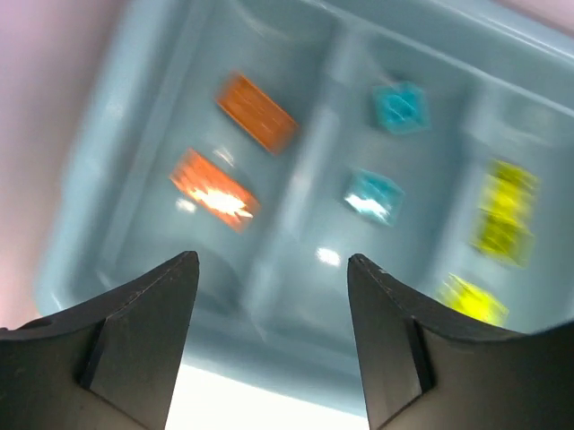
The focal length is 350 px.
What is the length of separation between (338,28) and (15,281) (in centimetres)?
32.6

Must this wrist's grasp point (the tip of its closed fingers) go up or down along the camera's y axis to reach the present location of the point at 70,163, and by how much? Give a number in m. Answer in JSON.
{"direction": "up", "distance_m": 0.052}

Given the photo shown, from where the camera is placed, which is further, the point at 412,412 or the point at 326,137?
the point at 326,137

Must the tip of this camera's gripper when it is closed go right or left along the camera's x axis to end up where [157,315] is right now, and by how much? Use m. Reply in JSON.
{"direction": "left", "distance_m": 0.032}

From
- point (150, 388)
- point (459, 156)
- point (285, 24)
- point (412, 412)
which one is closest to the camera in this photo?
point (412, 412)

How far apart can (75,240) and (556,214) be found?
1.302 ft

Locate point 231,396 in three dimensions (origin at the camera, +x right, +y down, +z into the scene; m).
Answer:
(-0.047, 0.160, 0.316)

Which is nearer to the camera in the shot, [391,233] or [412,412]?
[412,412]

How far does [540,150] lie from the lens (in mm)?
323

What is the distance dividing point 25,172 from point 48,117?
4.6 centimetres

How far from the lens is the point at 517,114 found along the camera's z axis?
0.995ft

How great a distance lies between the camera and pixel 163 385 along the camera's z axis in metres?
0.109

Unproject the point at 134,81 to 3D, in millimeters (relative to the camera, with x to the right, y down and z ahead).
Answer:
(-93, -87, 217)

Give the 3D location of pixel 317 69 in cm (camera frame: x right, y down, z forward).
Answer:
(2.8, -12.4, 28.5)

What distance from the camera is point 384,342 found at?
0.094m

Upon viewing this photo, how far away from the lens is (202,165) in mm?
278

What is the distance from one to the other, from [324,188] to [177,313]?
204 millimetres

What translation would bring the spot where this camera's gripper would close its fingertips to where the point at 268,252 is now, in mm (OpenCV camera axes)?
(-5, 6, 106)

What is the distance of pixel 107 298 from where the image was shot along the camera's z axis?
9.3 centimetres

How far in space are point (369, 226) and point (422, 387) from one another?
25.1 cm

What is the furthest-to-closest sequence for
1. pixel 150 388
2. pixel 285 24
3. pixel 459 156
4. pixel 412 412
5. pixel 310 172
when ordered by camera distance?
pixel 459 156
pixel 285 24
pixel 310 172
pixel 150 388
pixel 412 412

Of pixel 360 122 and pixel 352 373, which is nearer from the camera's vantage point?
pixel 352 373

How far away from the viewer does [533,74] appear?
0.265m

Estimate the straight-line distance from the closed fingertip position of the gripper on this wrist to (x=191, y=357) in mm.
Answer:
111

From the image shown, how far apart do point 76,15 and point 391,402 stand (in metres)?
0.327

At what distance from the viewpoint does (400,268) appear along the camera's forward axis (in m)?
0.309

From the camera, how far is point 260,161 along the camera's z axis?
11.34 inches
